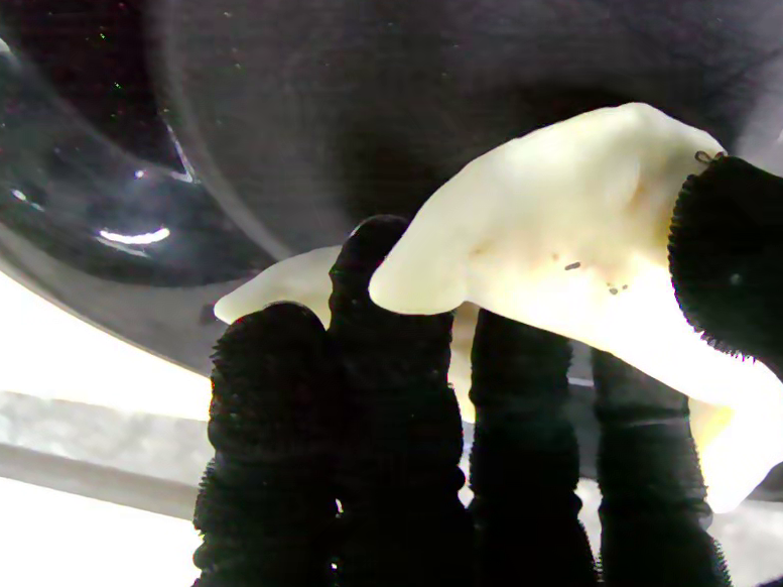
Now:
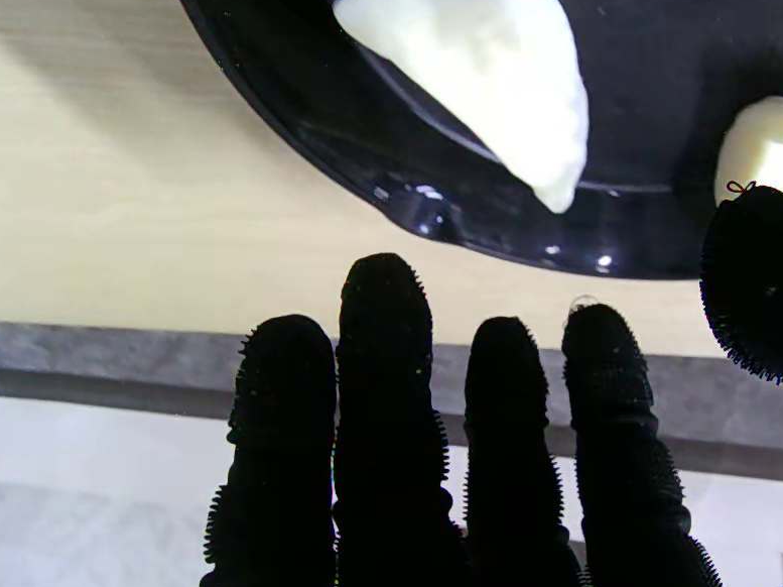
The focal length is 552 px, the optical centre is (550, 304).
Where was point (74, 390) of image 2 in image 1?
[29, 468]
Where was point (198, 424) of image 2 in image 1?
[149, 520]
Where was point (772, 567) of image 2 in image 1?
out of view
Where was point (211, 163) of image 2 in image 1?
hidden
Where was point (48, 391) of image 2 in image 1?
[3, 467]
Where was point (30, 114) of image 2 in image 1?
out of view
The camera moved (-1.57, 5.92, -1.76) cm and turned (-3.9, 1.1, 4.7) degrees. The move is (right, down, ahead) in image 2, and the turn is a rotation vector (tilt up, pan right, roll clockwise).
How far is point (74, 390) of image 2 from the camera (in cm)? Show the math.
Match in image 1: (29, 468)
Lens distortion: too large to triangulate
Depth by eye ~ 41.9 cm
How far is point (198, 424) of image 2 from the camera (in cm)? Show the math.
Match in image 1: (149, 520)
Lens distortion: small
Corrected for the turn = (149, 520) rotated by (3.9, -1.1, -4.7) degrees = (161, 512)
Shift in y = 512 - 424 = 88 px
Pixels from centre = 512 - 304 = 208 px
Depth = (focal length * move down - pixels from centre * move ahead) / shift = (552 * 5.92 - 208 * (-1.76)) / 88 = (3267.84 - (-366.08)) / 88 = 3633.92 / 88 = 41.3 cm
